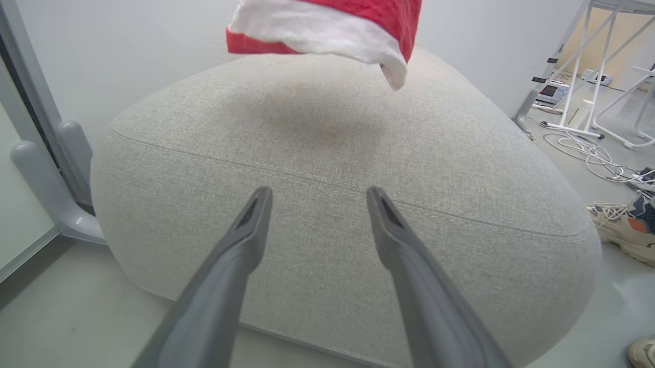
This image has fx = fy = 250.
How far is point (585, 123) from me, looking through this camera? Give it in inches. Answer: 63.4in
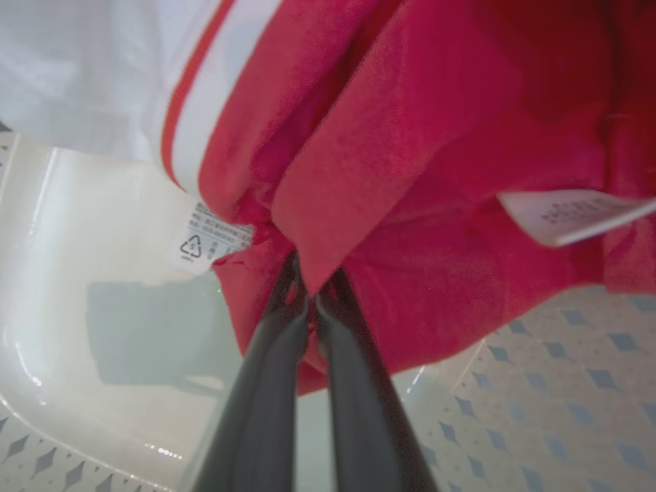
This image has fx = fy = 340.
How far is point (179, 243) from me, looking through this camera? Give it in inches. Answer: 5.3in
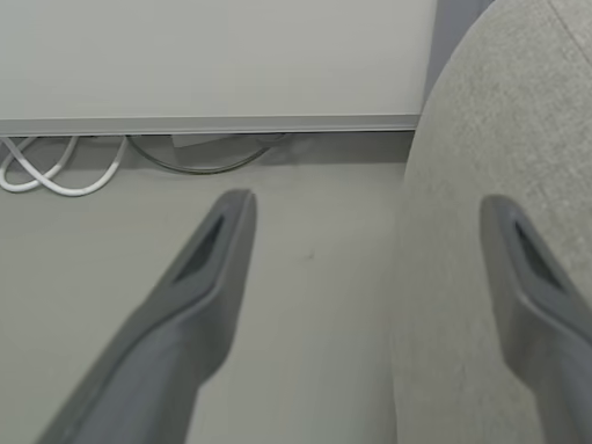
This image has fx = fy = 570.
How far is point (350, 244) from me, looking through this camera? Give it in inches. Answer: 22.1in
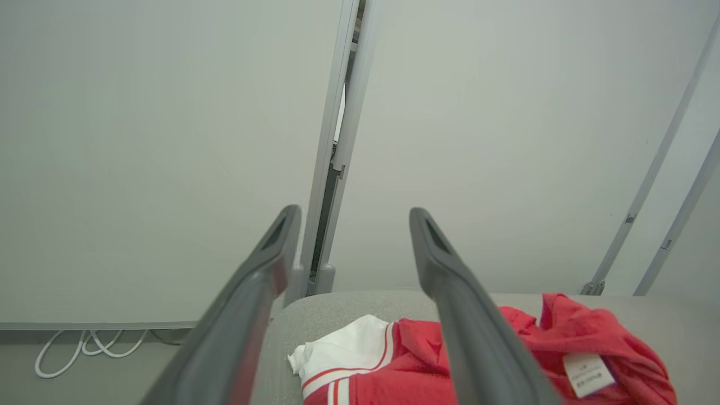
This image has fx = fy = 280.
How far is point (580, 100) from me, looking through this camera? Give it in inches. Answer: 28.6in
